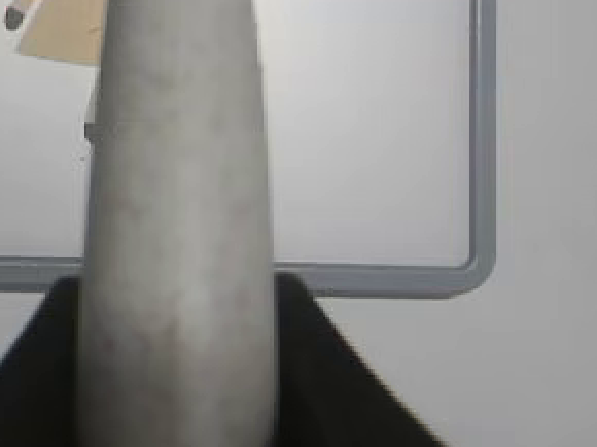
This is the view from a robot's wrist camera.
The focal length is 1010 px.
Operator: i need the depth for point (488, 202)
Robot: Looks like 301 mm.
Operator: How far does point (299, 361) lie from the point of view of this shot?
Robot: 97 mm.
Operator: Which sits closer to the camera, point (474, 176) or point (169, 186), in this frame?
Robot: Point (169, 186) is nearer the lens.
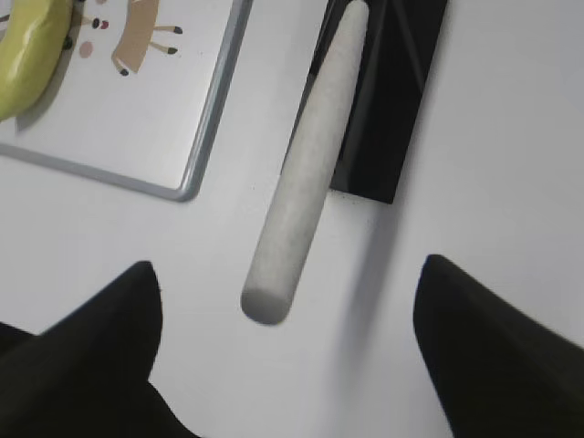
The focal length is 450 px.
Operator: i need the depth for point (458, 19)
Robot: Looks like 298 mm.
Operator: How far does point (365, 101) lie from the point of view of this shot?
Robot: 232 mm.
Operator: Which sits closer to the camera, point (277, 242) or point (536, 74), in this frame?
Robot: Point (277, 242) is nearer the lens.
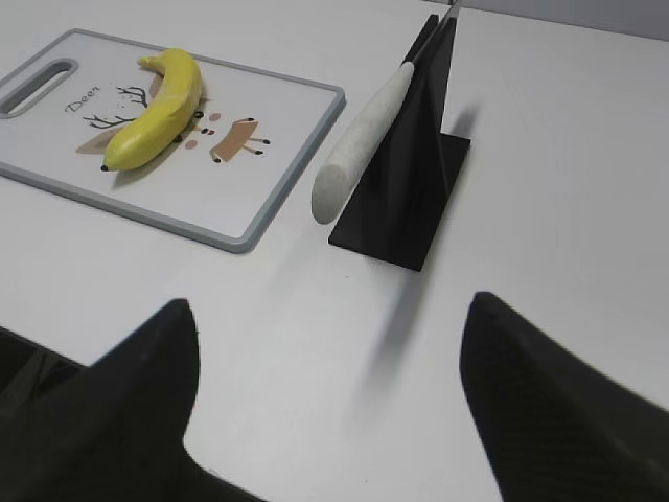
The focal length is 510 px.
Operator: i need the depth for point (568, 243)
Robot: Looks like 399 mm.
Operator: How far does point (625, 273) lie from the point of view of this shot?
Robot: 380 mm.
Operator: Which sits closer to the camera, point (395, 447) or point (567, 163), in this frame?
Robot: Point (395, 447) is nearer the lens.
